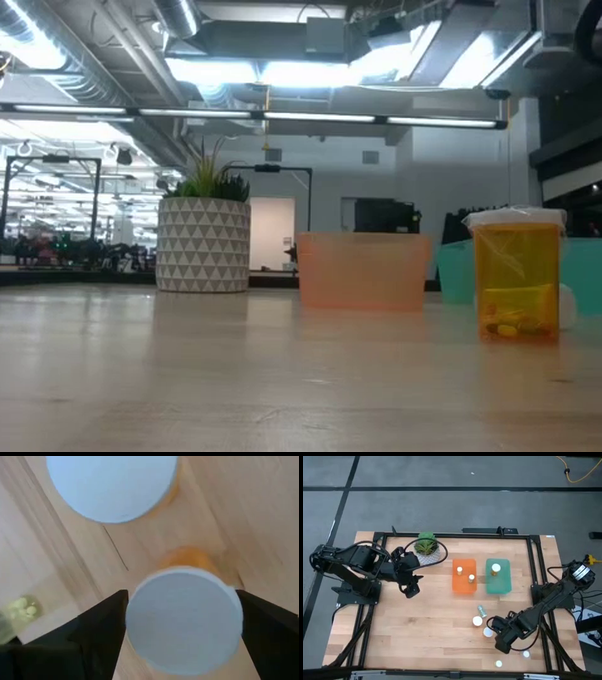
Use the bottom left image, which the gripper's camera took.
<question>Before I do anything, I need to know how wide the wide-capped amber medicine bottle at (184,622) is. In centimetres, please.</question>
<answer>4.3 cm</answer>
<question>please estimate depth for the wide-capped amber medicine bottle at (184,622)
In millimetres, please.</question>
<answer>79 mm</answer>
